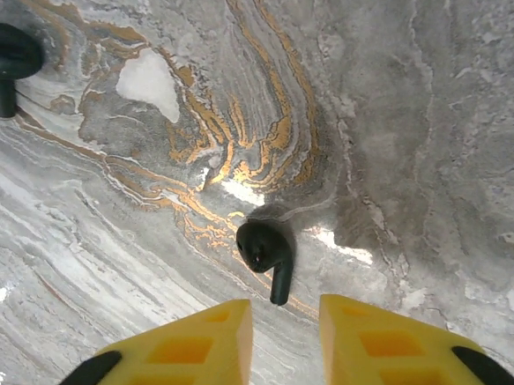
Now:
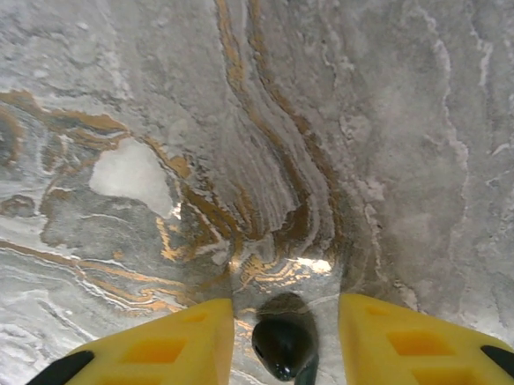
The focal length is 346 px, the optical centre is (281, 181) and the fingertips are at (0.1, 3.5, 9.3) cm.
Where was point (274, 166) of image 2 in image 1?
[262, 79]
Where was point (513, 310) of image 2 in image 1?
[474, 238]
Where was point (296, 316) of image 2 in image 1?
[276, 223]
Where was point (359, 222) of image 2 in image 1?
[333, 137]
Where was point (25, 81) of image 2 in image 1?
out of view
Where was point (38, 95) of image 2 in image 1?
[81, 8]
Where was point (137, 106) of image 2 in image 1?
[154, 20]
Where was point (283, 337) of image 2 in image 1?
[264, 242]
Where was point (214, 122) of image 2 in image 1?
[214, 36]
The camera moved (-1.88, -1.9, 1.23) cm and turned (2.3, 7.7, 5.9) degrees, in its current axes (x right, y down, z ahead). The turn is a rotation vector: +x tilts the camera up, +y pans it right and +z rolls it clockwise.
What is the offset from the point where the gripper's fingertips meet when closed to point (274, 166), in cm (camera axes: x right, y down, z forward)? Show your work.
Same point in image 1: (262, 79)
Lens distortion: small
Corrected for the turn = (262, 79) rotated by (-2.3, -7.7, -5.9) degrees = (205, 97)
Disparity in x = 205 - 274 = -69 px
Pixels from centre = 205 - 281 = -76 px
Depth = (focal length * move right - pixels from centre * move ahead) / disparity = (346 * (-1.88) - (-76) * 1.23) / (-69) = (-650.48 - (-93.48)) / (-69) = -557 / (-69) = 8.1 cm
Right of the camera = (x - centre x) * depth / focal length = (274 - 281) * 8.1 / 346 = -0.2 cm
Down from the camera = (y - centre y) * depth / focal length = (166 - 181) * 8.1 / 346 = -0.4 cm
From the fingertips = (right, down, depth) - fingertips = (-0.2, -0.4, 8.1) - (0.1, 3.5, 9.3) = (-0.3, -3.9, -1.2) cm
Between the fingers? no
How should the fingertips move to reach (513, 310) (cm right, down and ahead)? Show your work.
Same point in image 1: (474, 238)
Lens distortion: small
Corrected for the turn = (474, 238) rotated by (-2.3, -7.7, -5.9) degrees = (423, 232)
Disparity in x = 423 - 513 = -90 px
Pixels from centre = 423 - 281 = 142 px
Depth = (focal length * move right - pixels from centre * move ahead) / disparity = (346 * (-1.88) - 142 * 1.23) / (-90) = (-650.48 - 174.66) / (-90) = -825.14 / (-90) = 9.2 cm
Right of the camera = (x - centre x) * depth / focal length = (513 - 281) * 9.2 / 346 = 6.2 cm
Down from the camera = (y - centre y) * depth / focal length = (310 - 181) * 9.2 / 346 = 3.4 cm
From the fingertips = (right, down, depth) - fingertips = (6.2, 3.4, 9.2) - (0.1, 3.5, 9.3) = (6.1, -0.1, -0.1) cm
Between the fingers? no
